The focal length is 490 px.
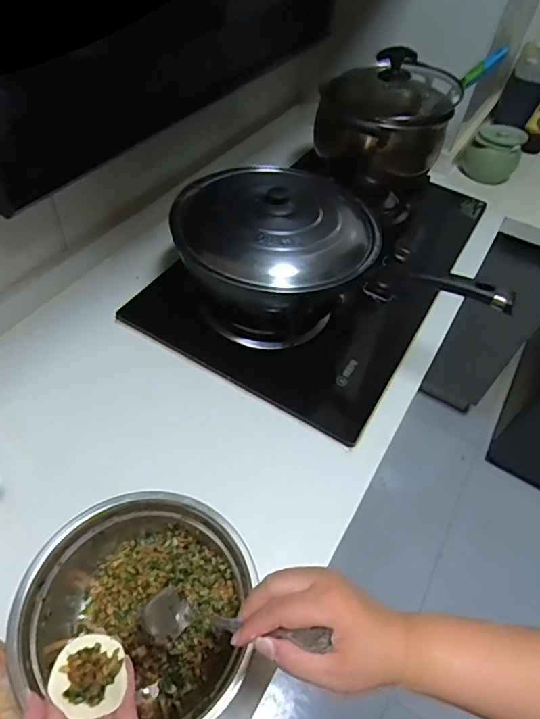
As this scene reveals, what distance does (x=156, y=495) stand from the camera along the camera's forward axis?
540 millimetres

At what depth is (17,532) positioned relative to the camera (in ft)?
1.932

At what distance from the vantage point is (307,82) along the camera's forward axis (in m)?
1.206

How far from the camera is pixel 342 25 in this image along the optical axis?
43.39 inches

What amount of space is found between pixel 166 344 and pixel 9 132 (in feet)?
1.135

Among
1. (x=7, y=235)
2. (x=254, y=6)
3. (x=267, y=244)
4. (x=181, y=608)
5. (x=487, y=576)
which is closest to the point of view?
(x=181, y=608)

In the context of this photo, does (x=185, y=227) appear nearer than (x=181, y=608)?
No

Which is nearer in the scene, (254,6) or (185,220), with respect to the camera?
(185,220)

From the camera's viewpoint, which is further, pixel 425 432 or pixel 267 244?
pixel 425 432

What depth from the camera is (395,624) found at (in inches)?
13.93

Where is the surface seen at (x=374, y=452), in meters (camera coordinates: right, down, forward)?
(0.151, 0.134, 0.702)

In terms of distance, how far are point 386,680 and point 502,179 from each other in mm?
1188

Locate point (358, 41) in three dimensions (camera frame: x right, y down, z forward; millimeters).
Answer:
(207, -742, 1133)

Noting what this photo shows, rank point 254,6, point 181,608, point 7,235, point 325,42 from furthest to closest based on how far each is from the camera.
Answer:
point 325,42 > point 254,6 > point 7,235 > point 181,608

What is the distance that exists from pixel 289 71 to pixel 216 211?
2.199 ft

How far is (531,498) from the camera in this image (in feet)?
5.062

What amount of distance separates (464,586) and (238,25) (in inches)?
66.69

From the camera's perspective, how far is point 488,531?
1570 mm

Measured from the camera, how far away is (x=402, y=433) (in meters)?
1.647

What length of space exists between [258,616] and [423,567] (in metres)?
1.484

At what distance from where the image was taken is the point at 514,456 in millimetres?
1750

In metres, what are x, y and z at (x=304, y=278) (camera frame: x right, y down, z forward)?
(0.048, -0.111, 0.669)

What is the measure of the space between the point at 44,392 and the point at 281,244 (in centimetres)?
38.7
